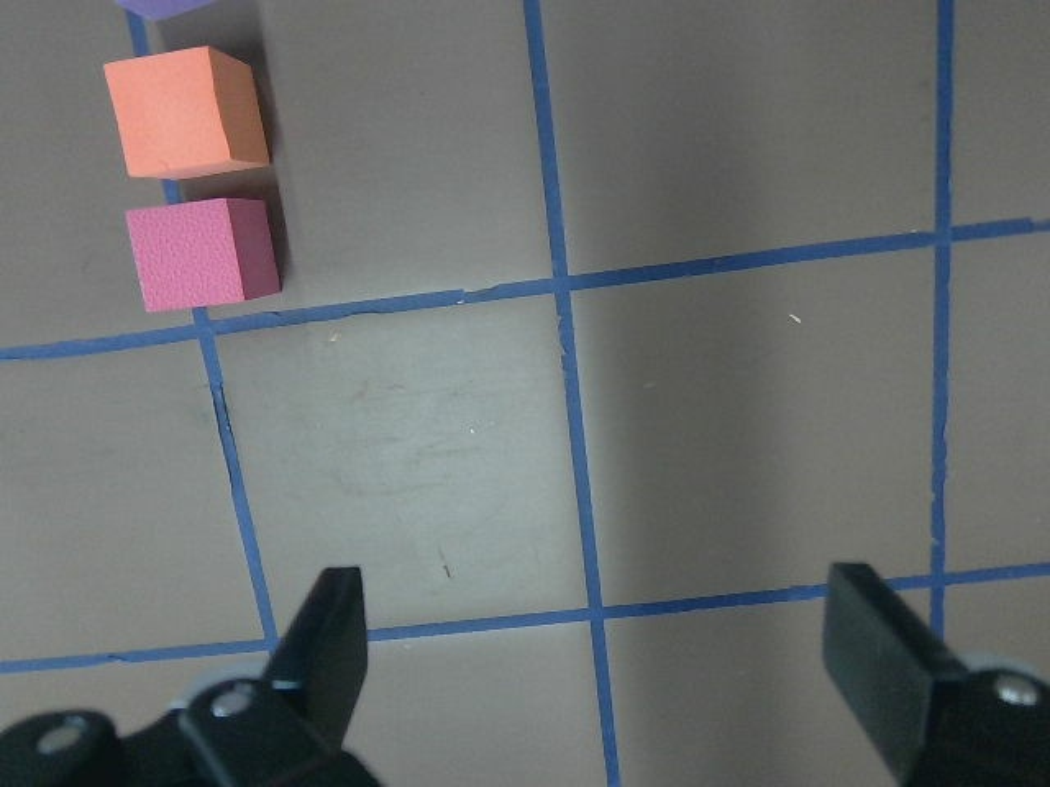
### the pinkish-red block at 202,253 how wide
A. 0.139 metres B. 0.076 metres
B. 0.076 metres

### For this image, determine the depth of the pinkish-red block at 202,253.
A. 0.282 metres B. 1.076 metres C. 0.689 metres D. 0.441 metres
D. 0.441 metres

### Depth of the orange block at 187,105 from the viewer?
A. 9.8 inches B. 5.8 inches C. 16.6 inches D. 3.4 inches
C. 16.6 inches

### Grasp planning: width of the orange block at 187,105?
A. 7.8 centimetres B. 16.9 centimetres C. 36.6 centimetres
A. 7.8 centimetres

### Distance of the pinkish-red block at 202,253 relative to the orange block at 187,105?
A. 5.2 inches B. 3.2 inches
B. 3.2 inches

